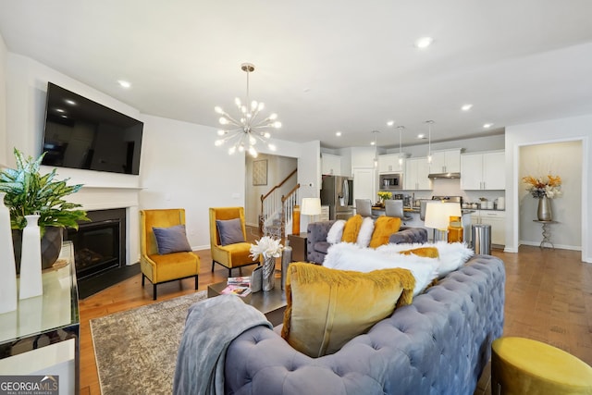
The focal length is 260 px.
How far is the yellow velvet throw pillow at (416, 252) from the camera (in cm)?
155.1
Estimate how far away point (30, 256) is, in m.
1.066
